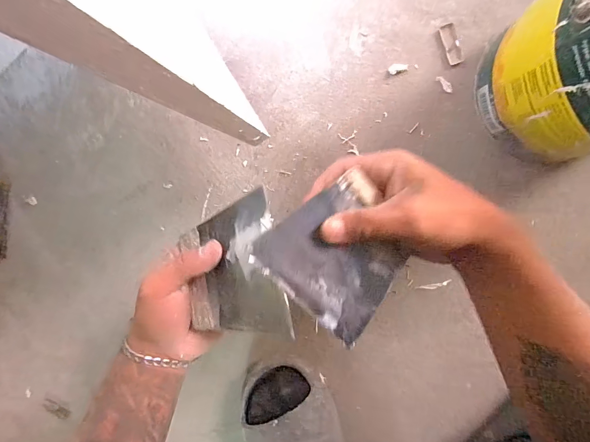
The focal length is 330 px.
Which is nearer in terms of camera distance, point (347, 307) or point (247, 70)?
point (347, 307)

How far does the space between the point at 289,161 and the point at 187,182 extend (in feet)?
0.444

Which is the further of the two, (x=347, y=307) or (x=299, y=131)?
(x=299, y=131)

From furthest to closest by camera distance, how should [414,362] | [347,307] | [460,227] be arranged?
[414,362] → [347,307] → [460,227]

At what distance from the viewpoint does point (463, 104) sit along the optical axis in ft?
1.227

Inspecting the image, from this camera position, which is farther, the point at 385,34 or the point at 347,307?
the point at 385,34

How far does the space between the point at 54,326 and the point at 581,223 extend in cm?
68.0

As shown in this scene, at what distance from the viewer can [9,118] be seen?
17.38 inches

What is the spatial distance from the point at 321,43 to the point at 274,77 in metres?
0.067

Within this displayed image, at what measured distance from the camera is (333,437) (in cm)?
39.3

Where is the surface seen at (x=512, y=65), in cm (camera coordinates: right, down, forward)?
(20.2, -14.5, 31.0)

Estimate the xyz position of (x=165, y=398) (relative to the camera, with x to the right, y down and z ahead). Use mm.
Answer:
(-114, 157, 294)

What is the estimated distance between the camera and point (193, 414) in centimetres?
43.9

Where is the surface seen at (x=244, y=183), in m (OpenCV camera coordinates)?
(-0.063, -0.046, 0.414)

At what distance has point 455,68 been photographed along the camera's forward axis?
371mm

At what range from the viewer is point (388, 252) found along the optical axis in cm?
25.7

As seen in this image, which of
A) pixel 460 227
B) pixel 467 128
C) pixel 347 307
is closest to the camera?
pixel 460 227

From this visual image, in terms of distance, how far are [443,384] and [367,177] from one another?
0.323 metres

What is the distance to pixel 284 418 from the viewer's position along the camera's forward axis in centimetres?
38.3

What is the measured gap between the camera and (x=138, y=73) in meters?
0.128

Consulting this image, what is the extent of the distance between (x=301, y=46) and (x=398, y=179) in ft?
0.796

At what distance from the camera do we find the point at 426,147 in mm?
383

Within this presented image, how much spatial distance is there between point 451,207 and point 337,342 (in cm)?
25.8
